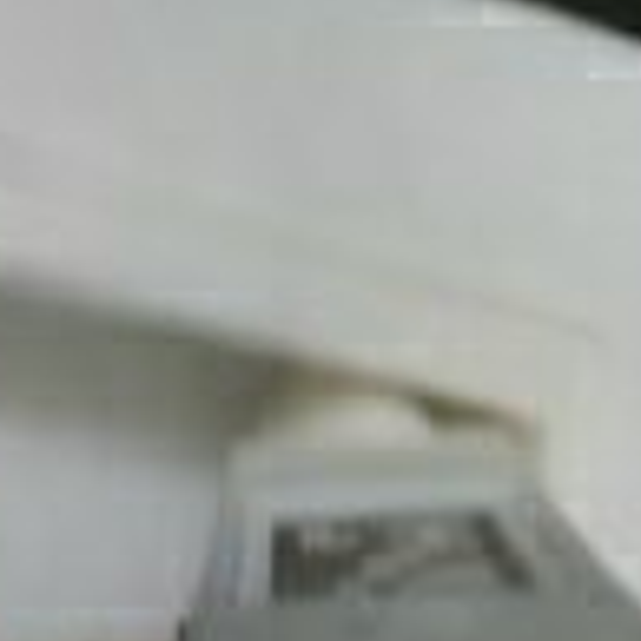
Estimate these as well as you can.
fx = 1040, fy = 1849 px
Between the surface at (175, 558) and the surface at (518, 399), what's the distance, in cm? The distance is about 5.1 cm.
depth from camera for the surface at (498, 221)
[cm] Around 12.4 cm.
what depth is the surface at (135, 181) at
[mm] Roughly 118 mm from the viewpoint.
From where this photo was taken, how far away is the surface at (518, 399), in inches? 5.0 in.
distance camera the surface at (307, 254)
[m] It's roughly 0.121 m from the lens.
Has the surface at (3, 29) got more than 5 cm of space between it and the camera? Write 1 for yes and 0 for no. 1
